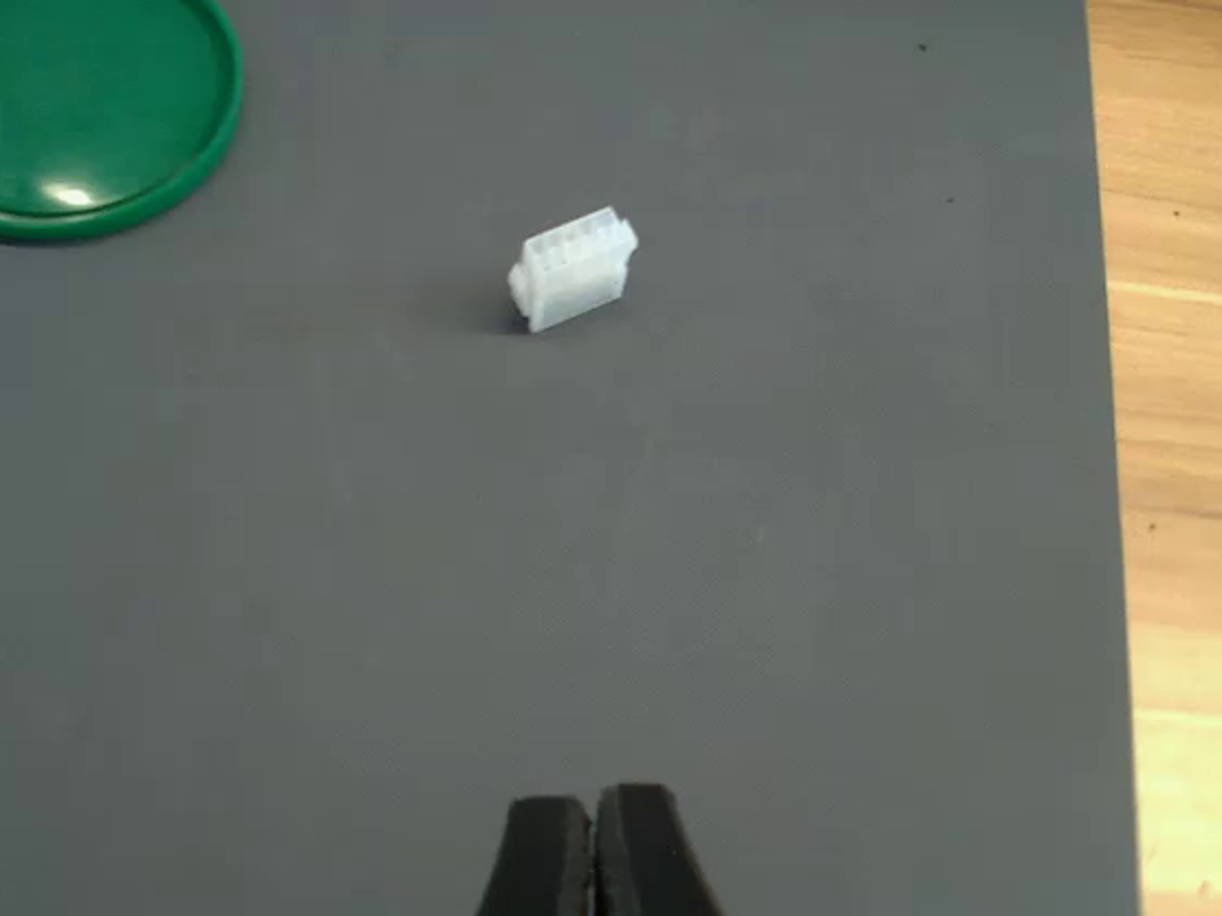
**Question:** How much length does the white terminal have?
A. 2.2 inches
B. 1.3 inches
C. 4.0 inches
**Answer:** B

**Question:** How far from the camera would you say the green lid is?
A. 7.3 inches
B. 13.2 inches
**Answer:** B

